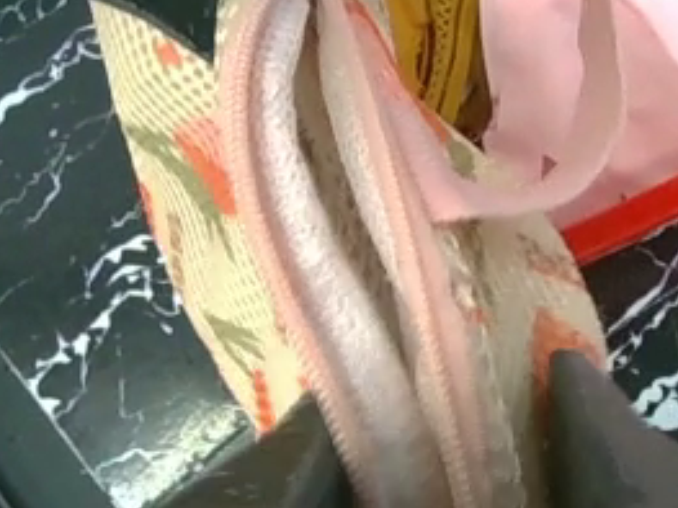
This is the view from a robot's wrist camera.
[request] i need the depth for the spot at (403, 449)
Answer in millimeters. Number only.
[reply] 109
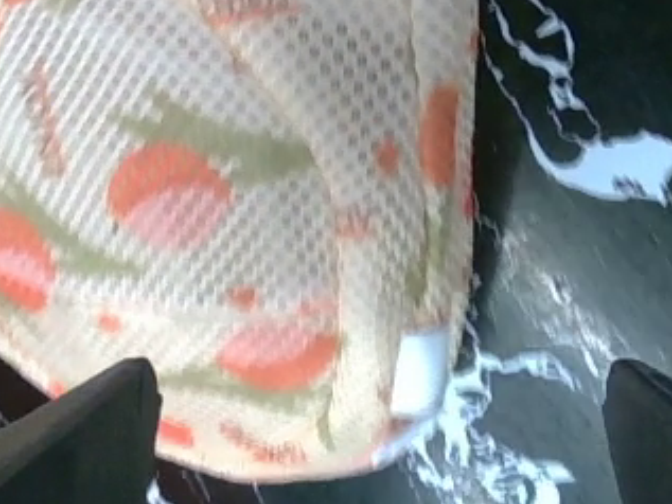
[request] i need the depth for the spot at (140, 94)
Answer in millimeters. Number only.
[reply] 174
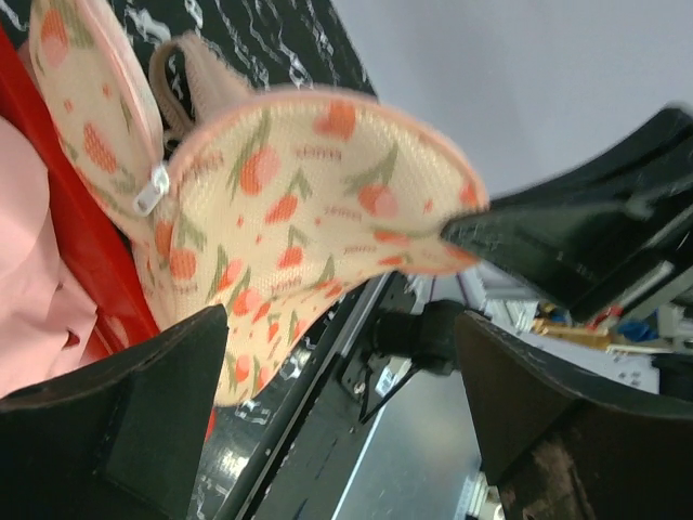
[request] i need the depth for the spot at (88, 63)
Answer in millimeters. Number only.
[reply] 167
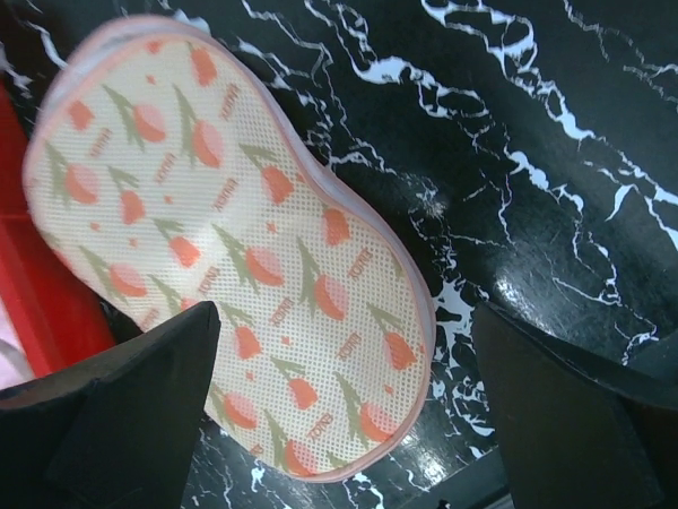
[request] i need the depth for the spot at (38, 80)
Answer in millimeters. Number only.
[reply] 341
